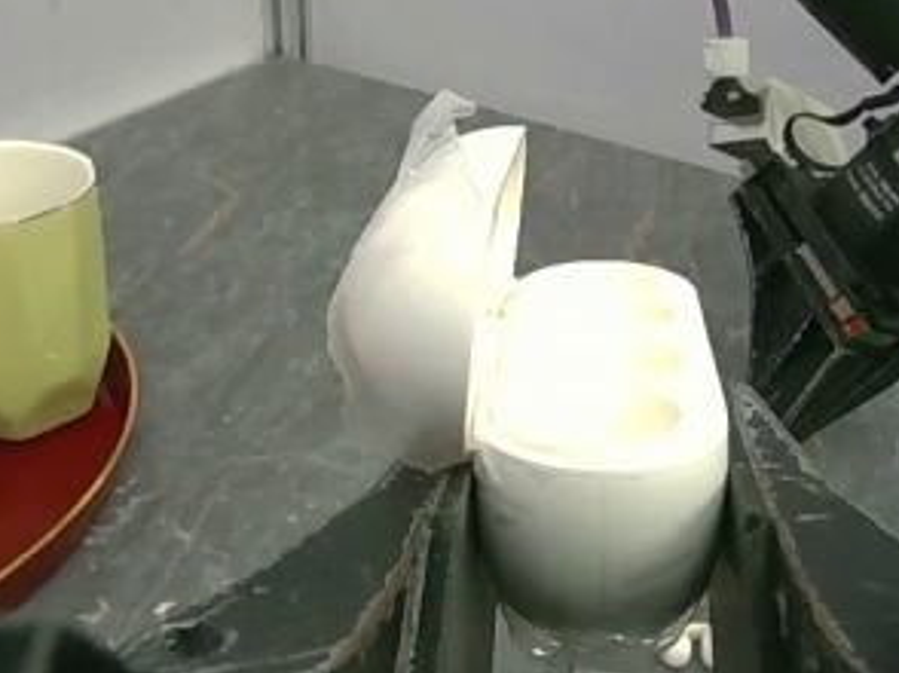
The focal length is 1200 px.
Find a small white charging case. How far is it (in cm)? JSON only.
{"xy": [567, 380], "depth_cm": 11.6}
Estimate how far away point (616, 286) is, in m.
0.137
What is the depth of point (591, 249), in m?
0.726
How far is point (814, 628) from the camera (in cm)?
7.8
